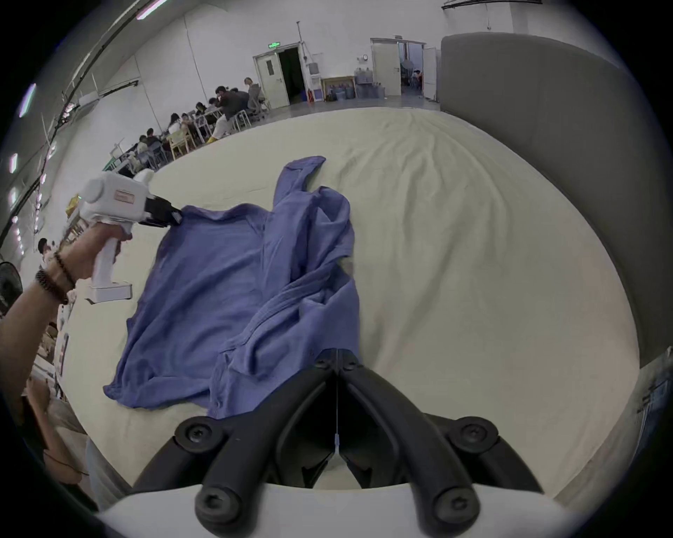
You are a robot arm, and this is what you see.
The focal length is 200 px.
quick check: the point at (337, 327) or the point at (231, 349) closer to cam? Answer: Looks like the point at (337, 327).
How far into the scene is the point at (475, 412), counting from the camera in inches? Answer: The depth is 4.8 inches.
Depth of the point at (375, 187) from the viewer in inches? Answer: About 12.9 inches.
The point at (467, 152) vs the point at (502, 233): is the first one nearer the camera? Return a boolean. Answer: False
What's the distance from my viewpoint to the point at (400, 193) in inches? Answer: Around 12.2 inches.
